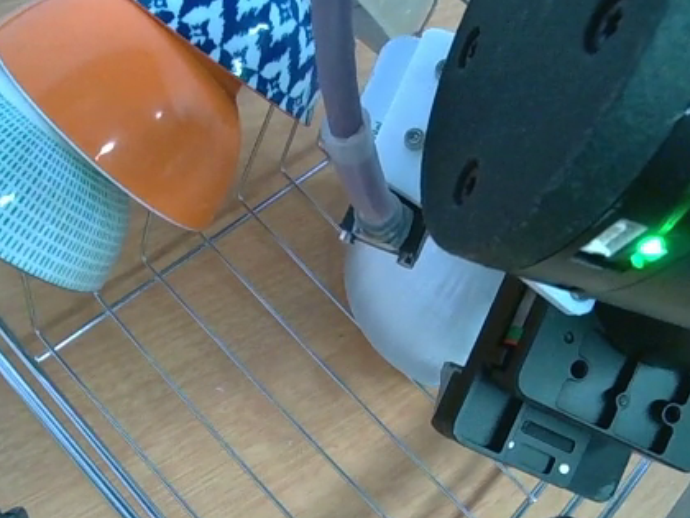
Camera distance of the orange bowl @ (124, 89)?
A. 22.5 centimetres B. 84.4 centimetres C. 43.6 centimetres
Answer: A.
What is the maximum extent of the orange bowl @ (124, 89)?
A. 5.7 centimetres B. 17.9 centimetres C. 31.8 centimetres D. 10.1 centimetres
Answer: D.
